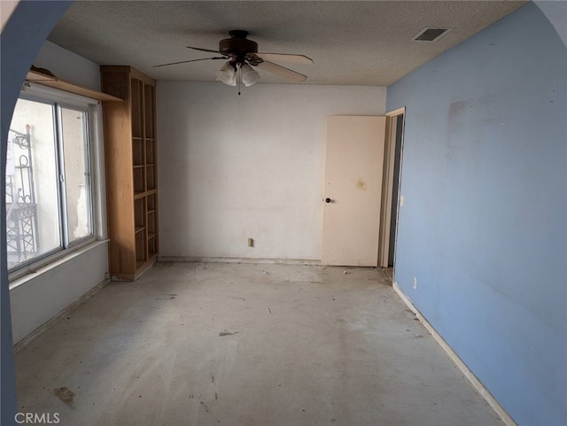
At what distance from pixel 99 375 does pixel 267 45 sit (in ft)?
9.16

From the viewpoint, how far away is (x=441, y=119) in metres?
3.32

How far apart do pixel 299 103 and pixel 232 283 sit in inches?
99.6

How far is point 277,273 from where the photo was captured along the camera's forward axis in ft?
16.9

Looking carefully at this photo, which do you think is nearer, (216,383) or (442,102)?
(216,383)

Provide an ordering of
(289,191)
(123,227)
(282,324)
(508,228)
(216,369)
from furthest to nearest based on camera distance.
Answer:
(289,191), (123,227), (282,324), (216,369), (508,228)

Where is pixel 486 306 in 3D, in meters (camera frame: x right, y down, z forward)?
(1.33, 0.61, 2.56)

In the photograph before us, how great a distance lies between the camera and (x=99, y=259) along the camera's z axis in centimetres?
436

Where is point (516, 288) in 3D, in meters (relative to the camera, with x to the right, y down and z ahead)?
(1.32, 0.43, 2.22)

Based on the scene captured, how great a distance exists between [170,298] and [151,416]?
6.36 feet

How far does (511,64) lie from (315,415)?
2406 millimetres

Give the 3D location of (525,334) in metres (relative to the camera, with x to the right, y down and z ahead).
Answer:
(1.33, 0.66, 2.14)

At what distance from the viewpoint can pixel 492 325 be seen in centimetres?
248

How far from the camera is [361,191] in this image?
209 inches

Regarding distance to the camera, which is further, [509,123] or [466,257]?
[466,257]

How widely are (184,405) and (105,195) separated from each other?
286 cm

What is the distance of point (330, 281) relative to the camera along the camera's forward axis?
16.0 feet

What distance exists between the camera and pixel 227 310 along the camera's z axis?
389 centimetres

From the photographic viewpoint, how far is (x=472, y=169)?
2760 mm

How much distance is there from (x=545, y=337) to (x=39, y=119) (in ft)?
13.0

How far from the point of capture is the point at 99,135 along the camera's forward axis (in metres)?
4.29

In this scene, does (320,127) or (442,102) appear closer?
(442,102)

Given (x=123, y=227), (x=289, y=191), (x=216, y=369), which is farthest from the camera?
(x=289, y=191)
